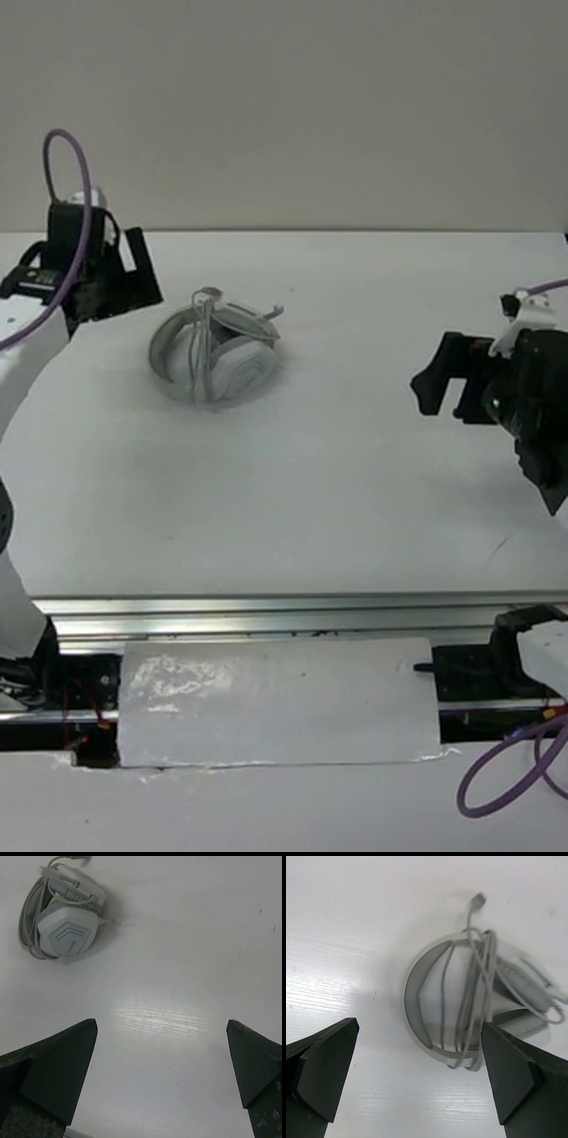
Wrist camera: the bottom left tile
How much does the wrist need to advance for the fingertips to be even with the headphones near (65, 932)? Answer in a sentence. The headphones near (65, 932) is 9.5 in ahead.
Before grasping the headphones near (65, 932), should you move the gripper right? No
